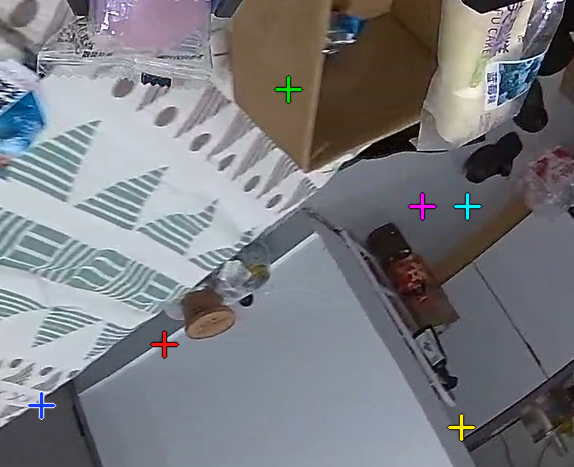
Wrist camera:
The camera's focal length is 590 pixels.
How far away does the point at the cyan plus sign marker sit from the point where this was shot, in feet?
7.5 feet
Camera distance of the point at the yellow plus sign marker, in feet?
8.0 feet
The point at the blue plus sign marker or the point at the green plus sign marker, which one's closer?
the point at the green plus sign marker
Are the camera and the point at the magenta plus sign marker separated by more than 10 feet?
nope
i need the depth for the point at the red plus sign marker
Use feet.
5.6 feet
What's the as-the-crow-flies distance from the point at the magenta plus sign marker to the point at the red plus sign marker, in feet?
3.2 feet
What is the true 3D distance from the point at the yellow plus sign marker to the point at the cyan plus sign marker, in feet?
3.2 feet
